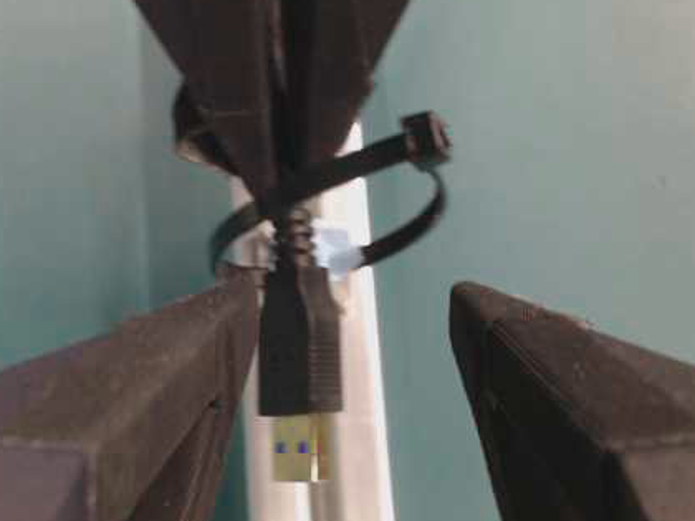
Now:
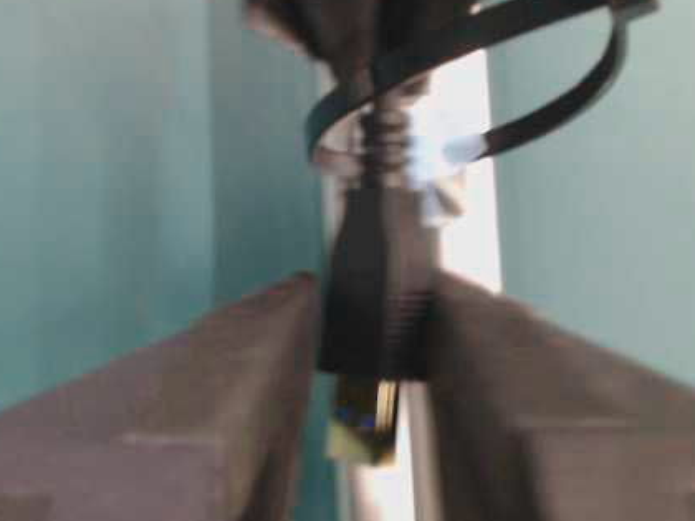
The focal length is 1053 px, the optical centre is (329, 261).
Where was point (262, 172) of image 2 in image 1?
[191, 281]
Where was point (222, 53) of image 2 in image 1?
[158, 182]
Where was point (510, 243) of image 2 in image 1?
[400, 336]
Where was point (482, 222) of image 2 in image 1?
[365, 320]
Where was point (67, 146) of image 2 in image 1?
[27, 261]
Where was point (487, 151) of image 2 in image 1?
[365, 261]
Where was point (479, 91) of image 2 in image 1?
[361, 213]
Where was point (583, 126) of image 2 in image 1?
[460, 237]
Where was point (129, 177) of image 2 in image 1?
[79, 287]
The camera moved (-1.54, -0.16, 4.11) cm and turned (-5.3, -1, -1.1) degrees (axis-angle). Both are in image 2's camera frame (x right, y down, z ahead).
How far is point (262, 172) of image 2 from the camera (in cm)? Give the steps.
Same point in image 1: (191, 281)
Lens distortion: small
With the camera's turn undone = (191, 281) rotated by (5.3, 1, 1.1) degrees = (210, 181)
Shift in x = 210 - 262 = -52 px
Pixels from centre = 210 - 329 = -119 px
Depth = (focal length * move right - pixels from centre * move ahead) / shift = (1053 * (-1.54) - (-119) * 4.11) / (-52) = (-1621.62 - (-489.09)) / (-52) = -1132.53 / (-52) = 21.8 cm
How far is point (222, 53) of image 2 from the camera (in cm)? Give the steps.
Same point in image 1: (158, 182)
Lens distortion: small
With the camera's turn undone = (158, 182) rotated by (5.3, 1, 1.1) degrees = (177, 80)
Shift in x = 177 - 222 = -45 px
Pixels from centre = 177 - 329 = -152 px
Depth = (focal length * move right - pixels from centre * move ahead) / shift = (1053 * (-1.54) - (-152) * 4.11) / (-45) = (-1621.62 - (-624.72)) / (-45) = -996.9 / (-45) = 22.2 cm
